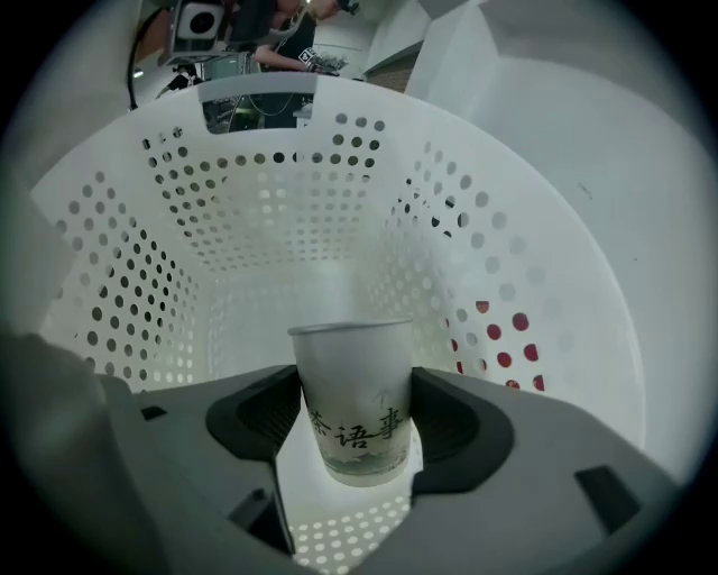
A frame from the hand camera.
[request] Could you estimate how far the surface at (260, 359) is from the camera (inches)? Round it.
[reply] 7 in
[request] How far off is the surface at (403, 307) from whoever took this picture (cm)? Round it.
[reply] 16 cm
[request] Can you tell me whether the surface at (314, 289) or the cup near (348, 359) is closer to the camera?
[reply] the cup near (348, 359)
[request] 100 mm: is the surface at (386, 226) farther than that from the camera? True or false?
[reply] true
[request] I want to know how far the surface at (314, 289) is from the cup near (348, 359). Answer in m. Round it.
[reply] 0.16 m
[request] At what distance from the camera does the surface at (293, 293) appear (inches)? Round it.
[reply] 8 in
